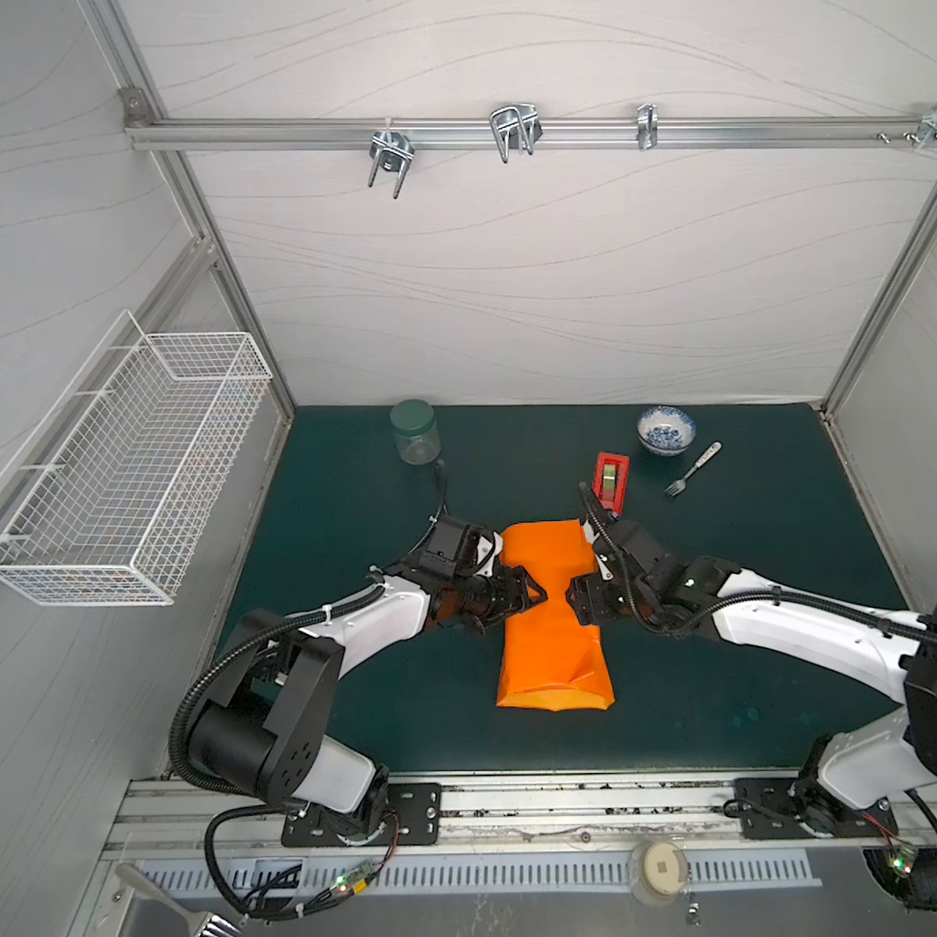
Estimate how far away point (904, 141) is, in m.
0.81
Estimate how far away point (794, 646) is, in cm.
53.3
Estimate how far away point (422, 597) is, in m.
0.64
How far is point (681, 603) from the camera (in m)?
0.61
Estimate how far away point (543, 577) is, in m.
0.90
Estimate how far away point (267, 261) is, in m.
1.01
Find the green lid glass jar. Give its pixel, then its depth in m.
(414, 425), 1.074 m
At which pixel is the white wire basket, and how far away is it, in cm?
(112, 496), 70.0 cm
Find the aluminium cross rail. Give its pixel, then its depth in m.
(900, 130), 0.819 m
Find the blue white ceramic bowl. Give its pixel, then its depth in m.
(666, 430), 1.182 m
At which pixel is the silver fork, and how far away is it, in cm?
(678, 487), 111.5 cm
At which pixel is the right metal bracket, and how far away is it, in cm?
(935, 125), 78.6 cm
